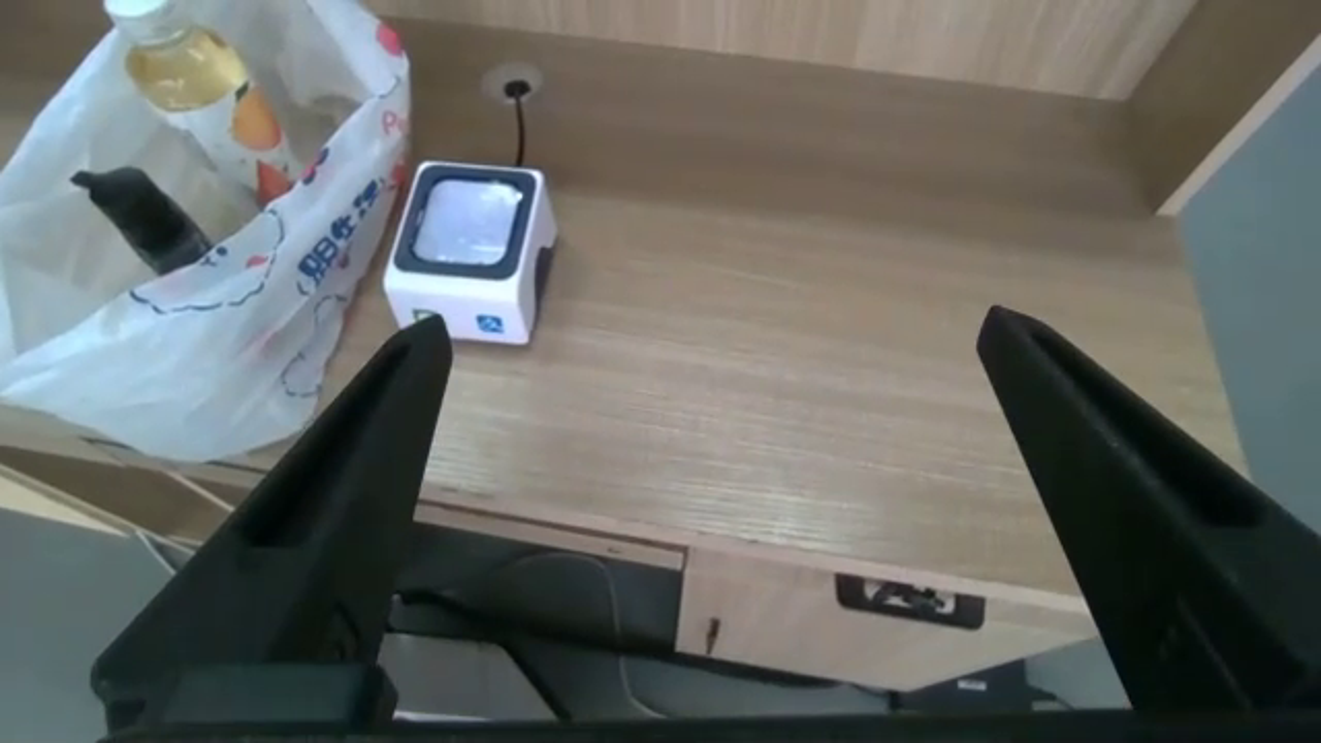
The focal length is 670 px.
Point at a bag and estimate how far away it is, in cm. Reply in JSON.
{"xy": [176, 360], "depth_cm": 38.0}
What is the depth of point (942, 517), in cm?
42.3
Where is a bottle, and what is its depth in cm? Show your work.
Position in the image: (186, 69)
Edge pixels: (170, 122), (235, 57)
Size in the image = √((235 − 170)² + (122 − 57)²) = 92 px
Real size ≈ 6.1 cm
Distance from the camera = focal length × real size ÷ size in the image = 670 × 6.1 ÷ 92 = 44.4 cm
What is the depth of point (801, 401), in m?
0.459
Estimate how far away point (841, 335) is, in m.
0.487
